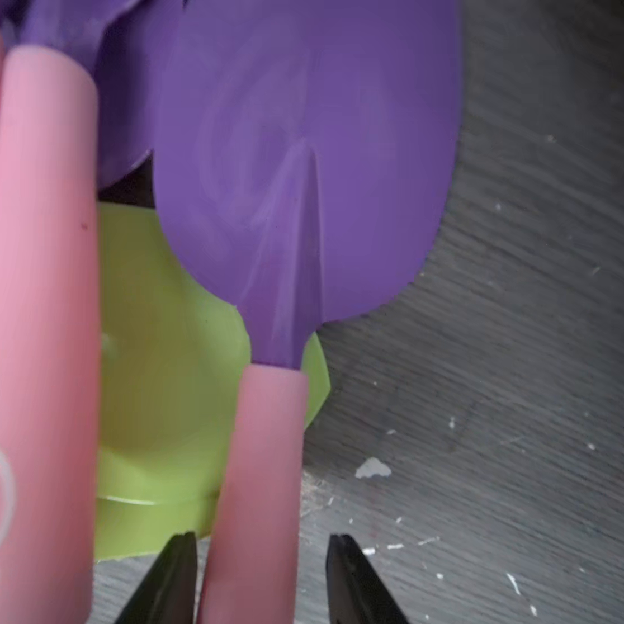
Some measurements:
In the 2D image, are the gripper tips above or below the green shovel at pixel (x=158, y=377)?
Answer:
below
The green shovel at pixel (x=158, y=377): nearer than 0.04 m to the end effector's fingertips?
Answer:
no
